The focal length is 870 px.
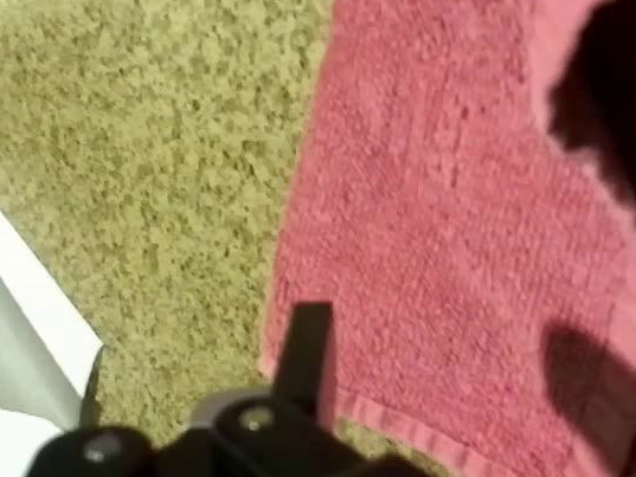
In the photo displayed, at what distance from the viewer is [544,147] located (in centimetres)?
18.5

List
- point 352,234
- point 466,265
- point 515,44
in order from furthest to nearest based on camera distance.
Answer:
1. point 352,234
2. point 466,265
3. point 515,44

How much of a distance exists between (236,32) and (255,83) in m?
0.02

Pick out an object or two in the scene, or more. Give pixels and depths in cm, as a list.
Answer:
- pink-red cloth (451,169): 20.5 cm

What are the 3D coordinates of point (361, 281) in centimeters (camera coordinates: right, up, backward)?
(1.2, -1.1, -22.9)

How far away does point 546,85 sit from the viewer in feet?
0.43

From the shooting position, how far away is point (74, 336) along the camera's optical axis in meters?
0.43

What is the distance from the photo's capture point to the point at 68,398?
17.10 inches

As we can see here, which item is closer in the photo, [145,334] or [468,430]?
[468,430]

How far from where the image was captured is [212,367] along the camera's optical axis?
34.7 centimetres

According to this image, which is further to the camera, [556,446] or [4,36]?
[4,36]

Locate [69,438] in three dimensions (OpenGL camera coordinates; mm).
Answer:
(-30, -25, -111)

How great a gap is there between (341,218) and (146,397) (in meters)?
0.20

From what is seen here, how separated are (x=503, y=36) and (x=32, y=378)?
33.1cm

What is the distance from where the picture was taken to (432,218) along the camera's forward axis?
0.21 metres

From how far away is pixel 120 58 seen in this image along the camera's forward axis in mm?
355

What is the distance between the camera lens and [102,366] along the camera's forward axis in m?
0.42

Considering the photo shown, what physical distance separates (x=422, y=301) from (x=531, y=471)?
4.9cm
